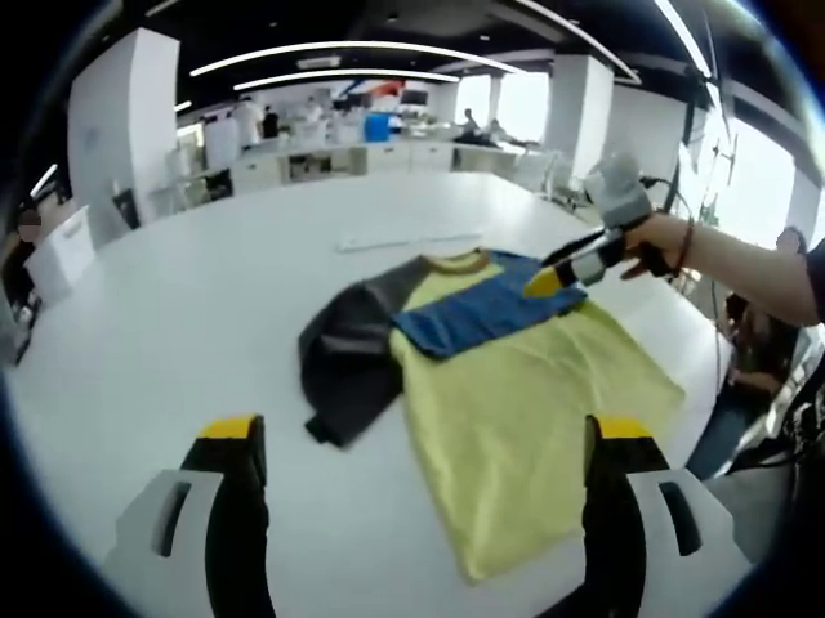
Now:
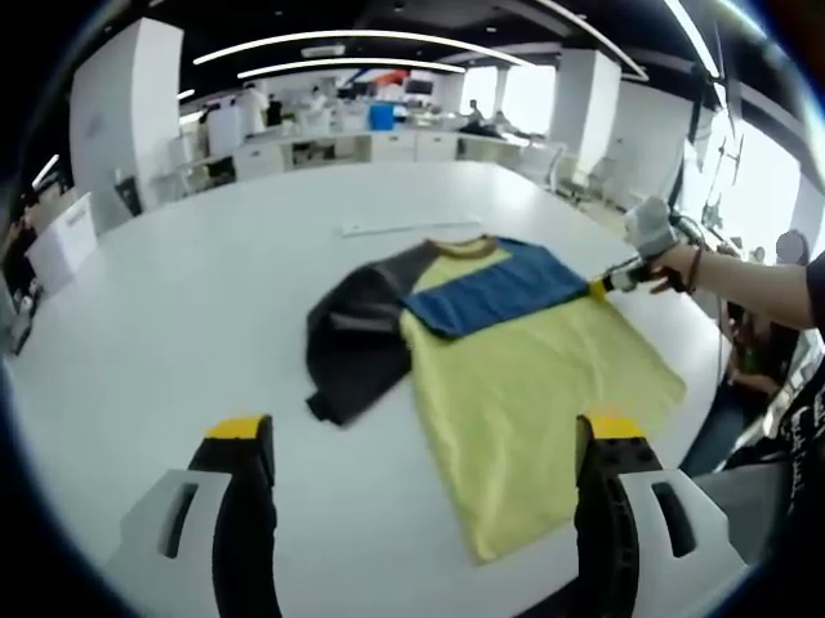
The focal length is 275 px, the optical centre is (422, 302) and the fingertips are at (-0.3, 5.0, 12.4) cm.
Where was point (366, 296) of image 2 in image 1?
[356, 317]
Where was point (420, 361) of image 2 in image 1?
[411, 382]
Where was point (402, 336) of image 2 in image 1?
[393, 357]
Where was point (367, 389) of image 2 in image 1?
[361, 411]
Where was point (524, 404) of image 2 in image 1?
[517, 424]
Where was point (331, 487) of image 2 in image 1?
[327, 508]
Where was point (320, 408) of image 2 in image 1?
[315, 430]
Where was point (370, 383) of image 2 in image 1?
[363, 405]
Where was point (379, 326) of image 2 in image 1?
[369, 348]
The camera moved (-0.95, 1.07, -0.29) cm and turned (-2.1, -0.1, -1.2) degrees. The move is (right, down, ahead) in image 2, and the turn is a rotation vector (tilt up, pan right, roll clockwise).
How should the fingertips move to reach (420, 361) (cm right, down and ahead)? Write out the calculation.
Same point in image 1: (411, 382)
Lens distortion: too large to triangulate
Depth by eye: about 27.1 cm
Right of the camera = (x - centre x) * depth / focal length = (420 - 422) * 27.1 / 275 = -0.2 cm
Down from the camera = (y - centre y) * depth / focal length = (361 - 302) * 27.1 / 275 = 5.8 cm
Offset = (right, down, depth) - fingertips = (-0.2, 5.8, 27.1) - (-0.3, 5.0, 12.4) = (0.1, 0.8, 14.7) cm
Between the fingers? no
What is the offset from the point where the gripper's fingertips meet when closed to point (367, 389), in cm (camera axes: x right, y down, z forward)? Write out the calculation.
Same point in image 1: (361, 411)
Lens distortion: too large to triangulate
Depth by eye: about 24.1 cm
Right of the camera: about -5.1 cm
Down from the camera: about 8.0 cm
Offset = (right, down, depth) - fingertips = (-5.1, 8.0, 24.1) - (-0.3, 5.0, 12.4) = (-4.8, 3.0, 11.7) cm
Between the fingers? no
